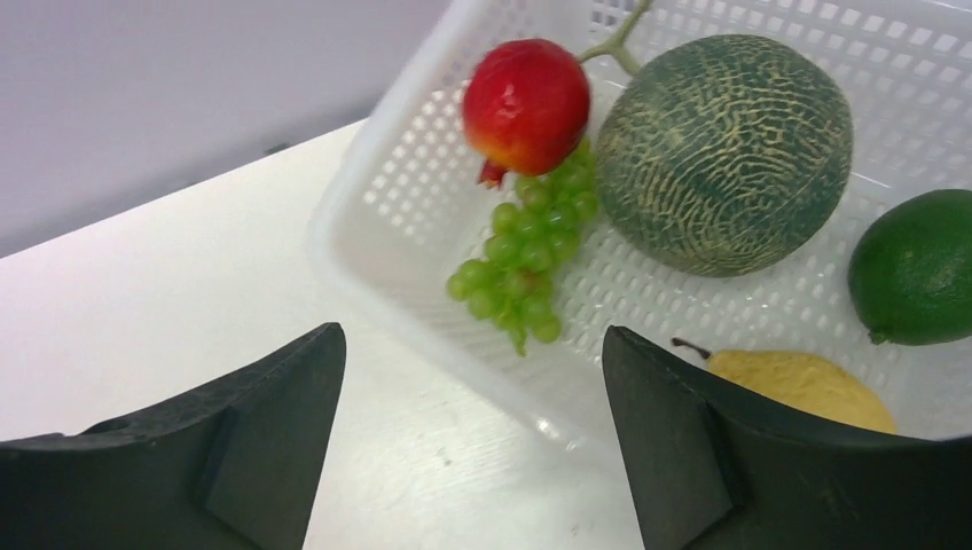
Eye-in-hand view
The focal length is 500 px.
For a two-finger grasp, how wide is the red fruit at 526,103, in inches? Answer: The red fruit at 526,103: about 2.8 inches.
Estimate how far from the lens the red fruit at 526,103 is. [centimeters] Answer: 25.7 centimeters, roughly.
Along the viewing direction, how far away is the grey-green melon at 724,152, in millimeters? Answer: The grey-green melon at 724,152 sits about 205 millimeters away.
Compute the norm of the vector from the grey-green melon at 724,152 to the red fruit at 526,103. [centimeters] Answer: 10.1 centimeters or so.
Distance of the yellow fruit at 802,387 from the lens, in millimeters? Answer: It's 224 millimeters away.
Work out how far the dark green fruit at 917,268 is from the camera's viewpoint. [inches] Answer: Its depth is about 9.0 inches.
